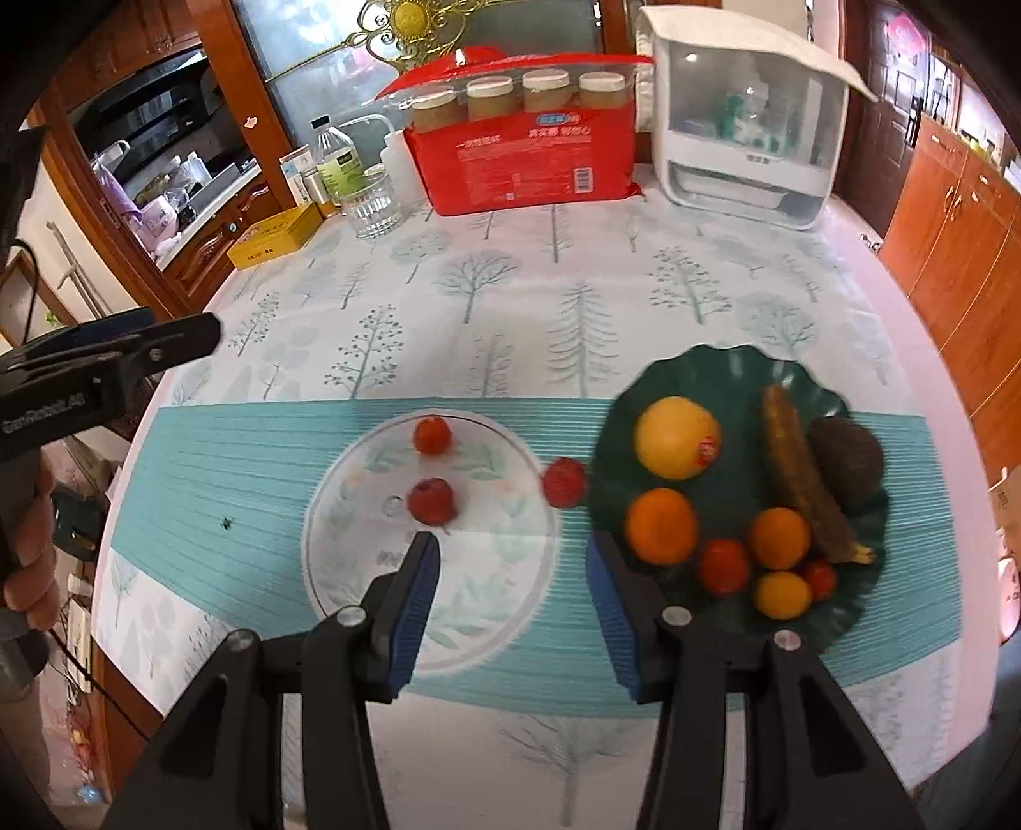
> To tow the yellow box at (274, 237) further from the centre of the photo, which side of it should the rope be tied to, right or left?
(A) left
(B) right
A
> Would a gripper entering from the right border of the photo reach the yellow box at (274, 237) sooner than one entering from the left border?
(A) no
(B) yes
A
